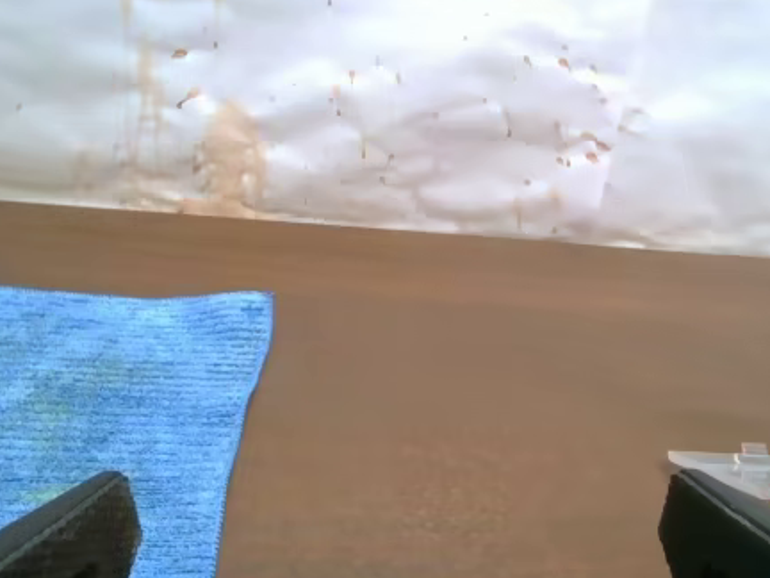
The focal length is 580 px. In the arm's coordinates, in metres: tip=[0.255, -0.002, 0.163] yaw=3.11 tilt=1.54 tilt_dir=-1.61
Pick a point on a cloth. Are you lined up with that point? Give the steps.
Cloth: pixel (8, 389)
Where the gripper would land if lowered vertically: below the picture
Gap right in the picture ≈ -0.225 m
Gap up in the picture ≈ 0.194 m
Picture right, in the arm's axes = (cos(yaw), sin(yaw)) = (cos(3.11), sin(3.11)) = (-1.000, 0.032)
Picture up, in the arm's axes = (-sin(yaw), cos(yaw)) = (-0.032, -1.000)
Move = gap right × picture right + gap up × picture up = -0.225 × (-1.000, 0.032) + 0.194 × (-0.032, -1.000) = (0.219, -0.201) m
Target = tip + move = (0.255, -0.002) + (0.219, -0.201) = (0.474, -0.203) m
Distance to move = √(0.219² + (-0.201)²) = 0.297 m
Lined up (within 0.02 m)? 0.297 ≥ 0.02, so no
